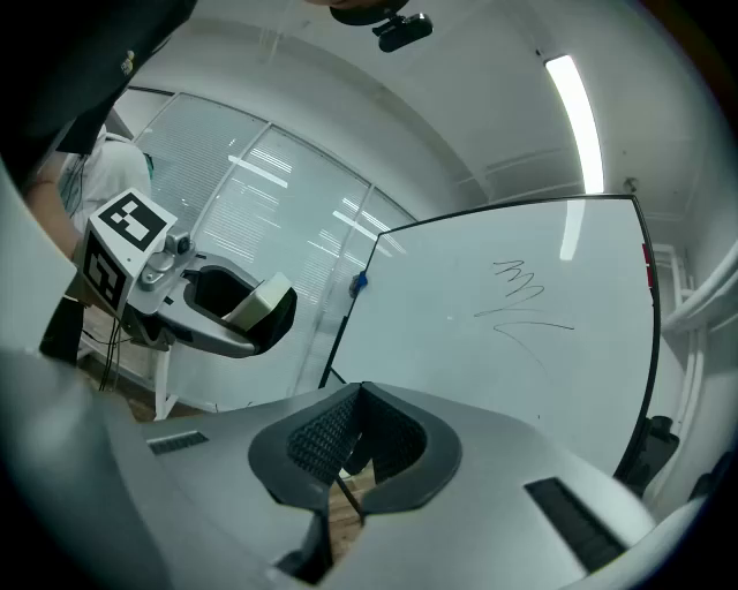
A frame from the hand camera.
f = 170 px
**Question:** What's the depth of the surface at column 510, row 189 in this frame?
a) 298 centimetres
b) 103 centimetres
c) 60 centimetres
d) 175 centimetres
**Answer:** d

**Question:** Estimate depth: the surface at column 405, row 229.
a) 52 centimetres
b) 90 centimetres
**Answer:** b

**Question:** Of the two, the surface at column 318, row 151 and the surface at column 205, row 315, which is closest to the camera?
a) the surface at column 318, row 151
b) the surface at column 205, row 315
**Answer:** b

**Question:** Need the closer of the surface at column 364, row 332 and the surface at column 382, row 212 to the camera.
a) the surface at column 382, row 212
b) the surface at column 364, row 332
**Answer:** b

**Question:** In this photo, does the surface at column 379, row 166 lie less than 80 centimetres from the point the shot was taken from?
a) No
b) Yes
**Answer:** a

